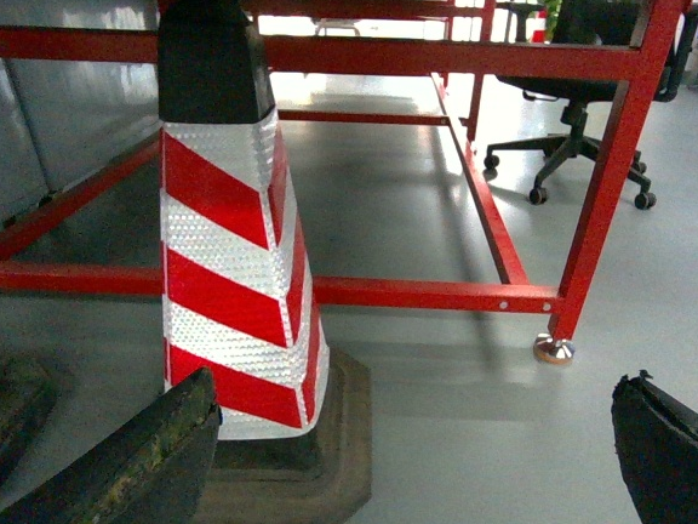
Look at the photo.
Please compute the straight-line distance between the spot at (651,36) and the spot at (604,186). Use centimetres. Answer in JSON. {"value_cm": 21.8}
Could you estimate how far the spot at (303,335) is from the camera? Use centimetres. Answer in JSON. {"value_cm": 65.4}
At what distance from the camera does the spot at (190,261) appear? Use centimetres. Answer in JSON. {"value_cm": 56.6}
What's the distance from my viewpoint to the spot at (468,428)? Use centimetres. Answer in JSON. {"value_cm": 80.8}
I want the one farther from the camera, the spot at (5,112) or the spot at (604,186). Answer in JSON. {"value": "spot at (5,112)"}
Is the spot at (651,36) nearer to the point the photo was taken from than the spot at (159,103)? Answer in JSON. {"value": false}
